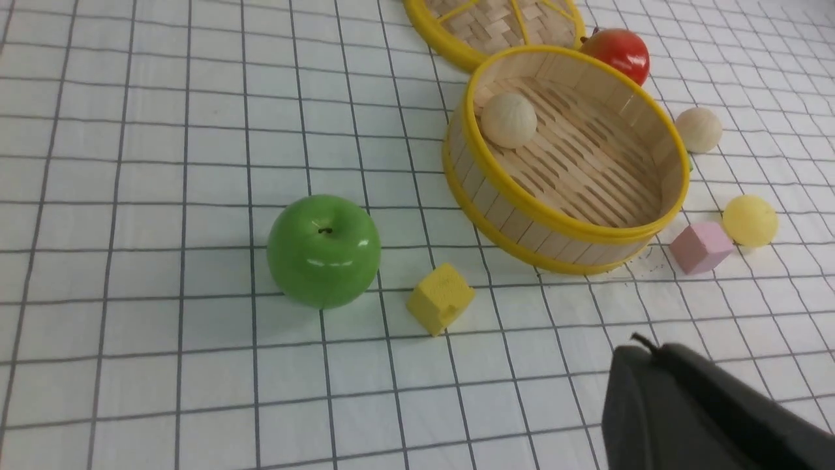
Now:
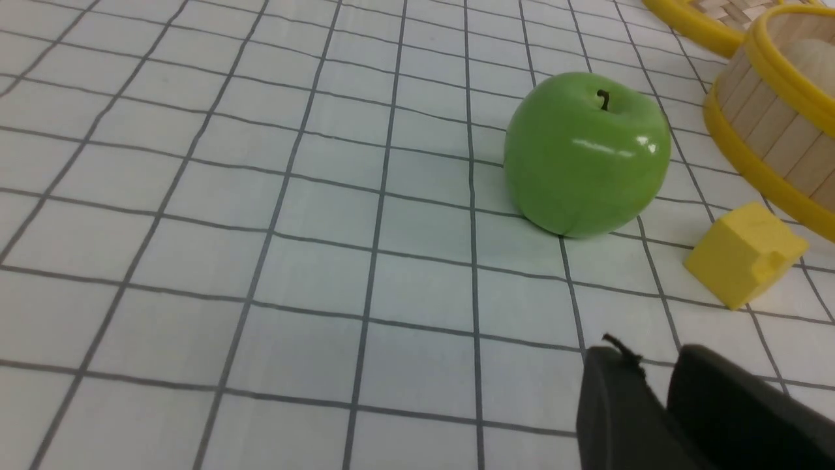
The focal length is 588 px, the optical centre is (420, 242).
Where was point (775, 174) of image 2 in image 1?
[479, 213]
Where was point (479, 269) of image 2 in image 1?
[258, 349]
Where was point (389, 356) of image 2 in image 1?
[197, 435]
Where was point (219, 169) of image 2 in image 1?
[49, 307]
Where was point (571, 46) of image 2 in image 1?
[339, 92]
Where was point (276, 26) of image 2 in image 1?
[72, 133]
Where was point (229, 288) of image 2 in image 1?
[79, 411]
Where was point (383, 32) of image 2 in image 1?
[170, 116]
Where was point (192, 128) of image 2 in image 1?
[20, 271]
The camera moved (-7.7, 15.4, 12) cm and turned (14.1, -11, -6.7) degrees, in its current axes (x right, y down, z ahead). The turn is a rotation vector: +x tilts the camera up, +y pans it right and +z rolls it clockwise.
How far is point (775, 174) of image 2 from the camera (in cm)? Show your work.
Match in image 1: (479, 213)
Lens distortion: small
Without the rotation = (479, 213) rotated by (-14.1, 11, 6.7) degrees = (594, 376)
Shift in y = 376 - 174 = 202 px
Pixels from centre = 376 - 242 = 134 px
Depth = (focal length * move down - pixels from centre * move ahead) / shift = (588 * 15.4 - 134 * 12) / 202 = (9055.2 - 1608) / 202 = 7447.2 / 202 = 36.9 cm
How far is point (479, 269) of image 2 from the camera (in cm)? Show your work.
Match in image 1: (258, 349)
Lens distortion: small
Without the rotation = (258, 349) rotated by (-14.1, 11, 6.7) degrees = (347, 487)
Shift in y = 487 - 269 = 218 px
Pixels from centre = 487 - 242 = 245 px
Depth = (focal length * move down - pixels from centre * move ahead) / shift = (588 * 15.4 - 245 * 12) / 218 = (9055.2 - 2940) / 218 = 6115.2 / 218 = 28.1 cm
